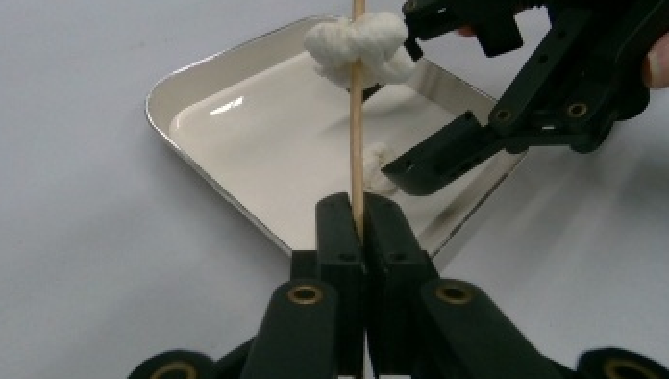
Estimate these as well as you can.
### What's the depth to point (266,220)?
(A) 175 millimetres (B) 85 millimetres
(A) 175 millimetres

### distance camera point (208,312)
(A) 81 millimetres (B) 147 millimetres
(B) 147 millimetres

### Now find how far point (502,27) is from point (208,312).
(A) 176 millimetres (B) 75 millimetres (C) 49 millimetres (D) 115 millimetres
(A) 176 millimetres

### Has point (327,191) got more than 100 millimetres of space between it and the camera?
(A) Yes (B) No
(A) Yes

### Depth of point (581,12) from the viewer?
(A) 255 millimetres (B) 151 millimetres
(B) 151 millimetres

